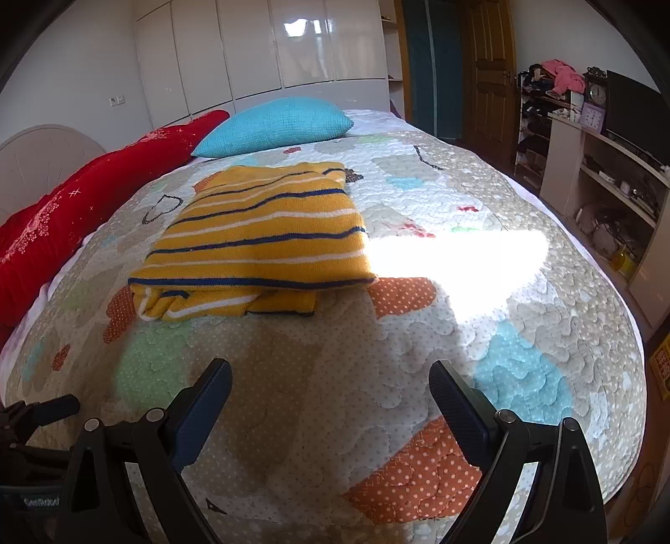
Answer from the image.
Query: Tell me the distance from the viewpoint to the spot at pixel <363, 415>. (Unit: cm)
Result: 13.1 centimeters
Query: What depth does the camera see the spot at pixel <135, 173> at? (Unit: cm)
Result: 56.5 centimeters
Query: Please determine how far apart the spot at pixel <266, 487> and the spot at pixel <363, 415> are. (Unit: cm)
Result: 7.1 centimeters
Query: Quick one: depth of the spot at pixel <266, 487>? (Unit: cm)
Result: 10.7 centimeters
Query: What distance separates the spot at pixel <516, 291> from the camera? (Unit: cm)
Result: 17.4 centimeters
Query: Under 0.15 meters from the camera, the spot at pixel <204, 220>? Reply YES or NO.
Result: NO
